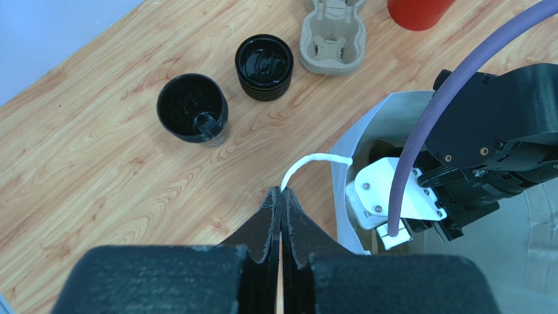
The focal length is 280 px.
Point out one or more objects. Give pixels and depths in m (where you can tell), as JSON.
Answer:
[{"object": "bag handle", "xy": [321, 157]}, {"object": "spare carrier", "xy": [334, 32], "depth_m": 0.489}, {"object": "open black cup", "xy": [193, 108], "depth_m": 0.442}]

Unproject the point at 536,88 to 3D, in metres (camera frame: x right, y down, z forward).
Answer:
(0.121, -0.034, 0.133)

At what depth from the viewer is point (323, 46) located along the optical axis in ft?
1.636

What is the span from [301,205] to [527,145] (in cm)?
34.7

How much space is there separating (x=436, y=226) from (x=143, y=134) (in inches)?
18.18

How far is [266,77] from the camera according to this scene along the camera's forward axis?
44.8 cm

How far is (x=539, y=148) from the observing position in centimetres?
16.1

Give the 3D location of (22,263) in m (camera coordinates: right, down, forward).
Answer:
(-0.421, 0.167, 0.453)

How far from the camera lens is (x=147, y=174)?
479 mm

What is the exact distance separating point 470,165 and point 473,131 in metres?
0.019

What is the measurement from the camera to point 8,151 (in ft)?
1.586

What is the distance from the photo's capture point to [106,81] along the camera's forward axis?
50.7cm

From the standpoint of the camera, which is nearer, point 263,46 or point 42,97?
point 263,46

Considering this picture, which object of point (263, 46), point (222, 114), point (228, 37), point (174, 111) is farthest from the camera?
point (228, 37)

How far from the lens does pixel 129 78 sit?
20.01 inches

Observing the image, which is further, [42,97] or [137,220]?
[42,97]

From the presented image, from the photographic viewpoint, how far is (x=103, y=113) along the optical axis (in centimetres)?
49.7

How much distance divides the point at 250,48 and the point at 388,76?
0.254 metres
